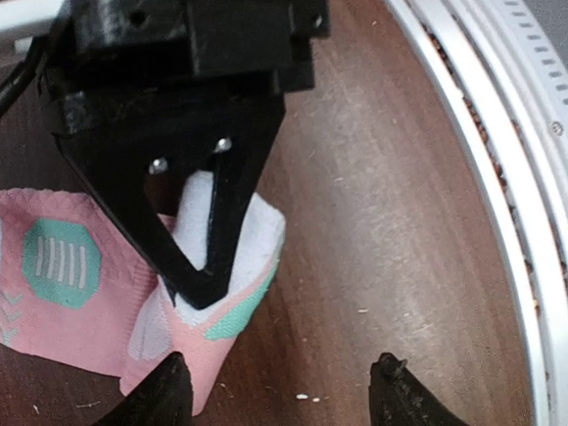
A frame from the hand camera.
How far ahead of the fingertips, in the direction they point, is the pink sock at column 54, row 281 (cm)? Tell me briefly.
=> 4.5 cm forward.
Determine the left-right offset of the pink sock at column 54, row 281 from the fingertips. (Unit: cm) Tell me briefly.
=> I'd say 11.5 cm to the left.
